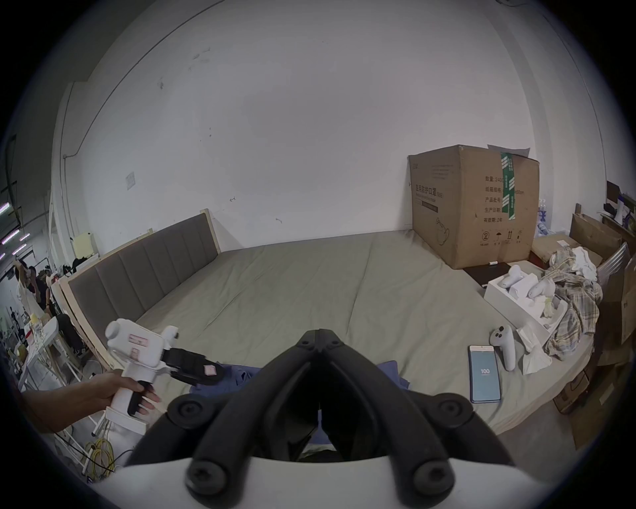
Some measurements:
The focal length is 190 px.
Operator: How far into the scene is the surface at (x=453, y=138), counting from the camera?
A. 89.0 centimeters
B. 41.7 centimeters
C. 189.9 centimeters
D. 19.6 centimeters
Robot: A
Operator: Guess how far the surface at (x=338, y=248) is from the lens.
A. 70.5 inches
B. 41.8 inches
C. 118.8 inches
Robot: B
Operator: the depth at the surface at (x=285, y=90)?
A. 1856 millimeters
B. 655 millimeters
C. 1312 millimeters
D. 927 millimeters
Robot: D
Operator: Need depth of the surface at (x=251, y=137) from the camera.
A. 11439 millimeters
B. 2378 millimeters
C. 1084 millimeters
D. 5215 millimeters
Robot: C
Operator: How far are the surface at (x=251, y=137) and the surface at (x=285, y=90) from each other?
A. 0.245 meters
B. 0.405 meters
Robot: B
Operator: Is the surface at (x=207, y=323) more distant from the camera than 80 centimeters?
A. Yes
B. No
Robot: B
